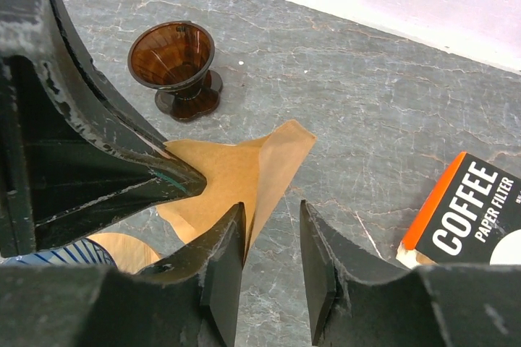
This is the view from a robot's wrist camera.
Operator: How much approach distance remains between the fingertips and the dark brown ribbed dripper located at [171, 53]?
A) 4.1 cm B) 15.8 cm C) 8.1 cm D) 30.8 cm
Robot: D
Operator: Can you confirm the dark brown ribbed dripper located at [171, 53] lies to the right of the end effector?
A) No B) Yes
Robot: A
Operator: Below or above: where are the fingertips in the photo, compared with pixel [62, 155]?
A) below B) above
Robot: A
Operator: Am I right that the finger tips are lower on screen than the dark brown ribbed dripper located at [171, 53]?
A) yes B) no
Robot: A
